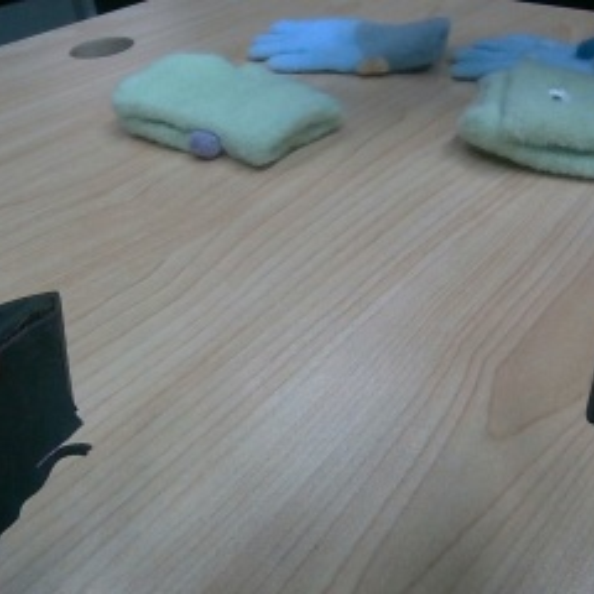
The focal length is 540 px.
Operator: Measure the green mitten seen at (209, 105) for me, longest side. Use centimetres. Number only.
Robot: 11.1
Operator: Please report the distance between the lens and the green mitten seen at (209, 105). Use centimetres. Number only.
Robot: 26.7
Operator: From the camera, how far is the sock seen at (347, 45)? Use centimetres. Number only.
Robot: 34.3
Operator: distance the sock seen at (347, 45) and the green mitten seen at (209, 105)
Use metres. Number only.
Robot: 0.127
